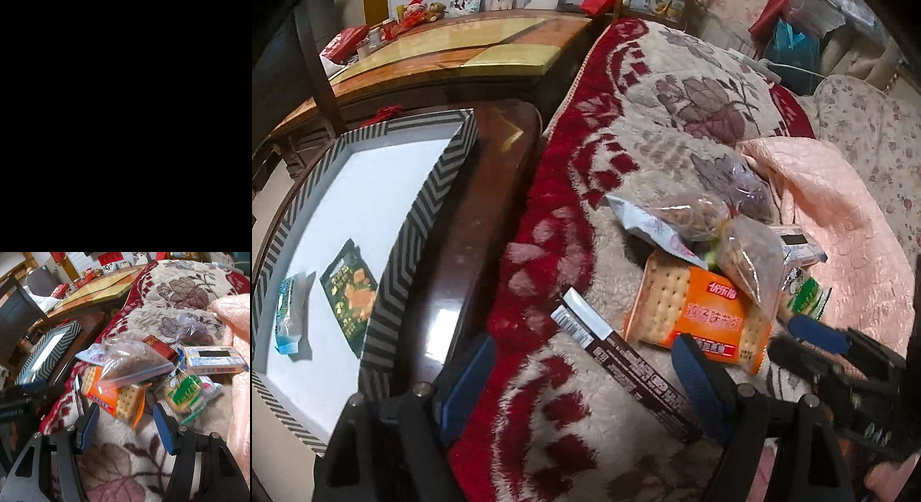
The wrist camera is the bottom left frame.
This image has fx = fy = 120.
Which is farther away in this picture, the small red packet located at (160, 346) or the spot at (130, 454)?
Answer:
small red packet located at (160, 346)
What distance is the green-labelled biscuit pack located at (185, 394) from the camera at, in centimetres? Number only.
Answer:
12.0
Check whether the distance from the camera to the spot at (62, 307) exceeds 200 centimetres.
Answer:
no
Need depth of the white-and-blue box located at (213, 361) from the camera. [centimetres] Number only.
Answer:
13.6
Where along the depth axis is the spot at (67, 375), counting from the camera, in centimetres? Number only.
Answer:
28.5
